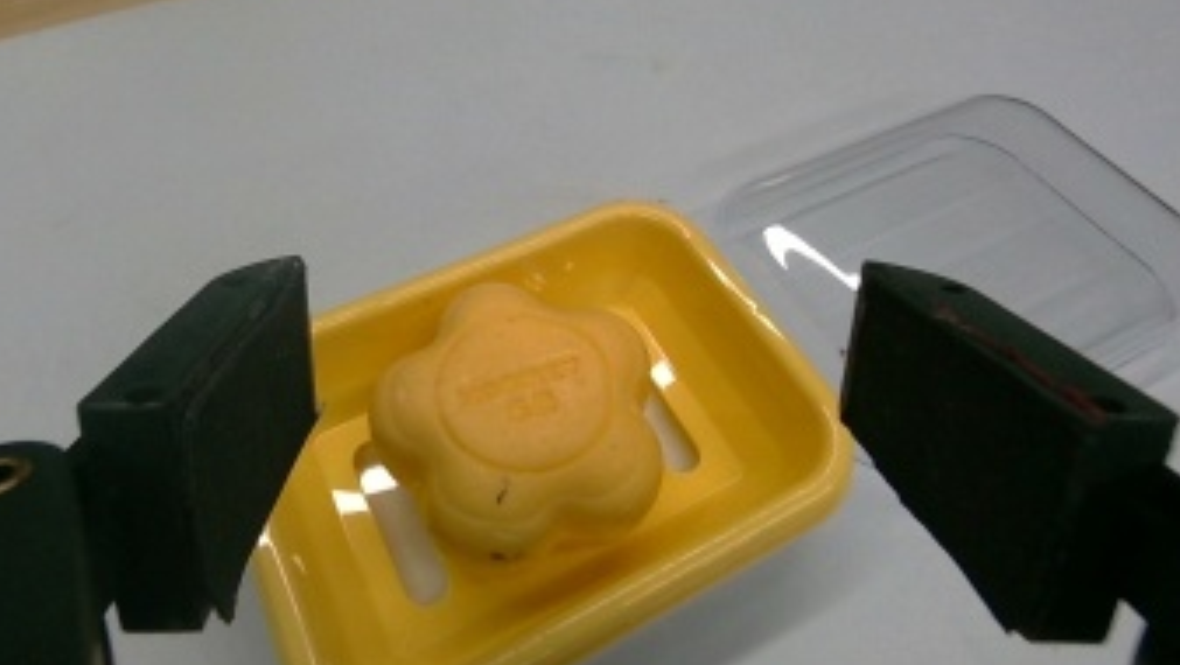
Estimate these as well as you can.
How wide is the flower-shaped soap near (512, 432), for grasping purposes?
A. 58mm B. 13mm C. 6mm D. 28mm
A
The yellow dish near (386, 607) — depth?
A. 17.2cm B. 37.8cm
A
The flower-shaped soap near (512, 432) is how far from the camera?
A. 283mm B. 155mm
B
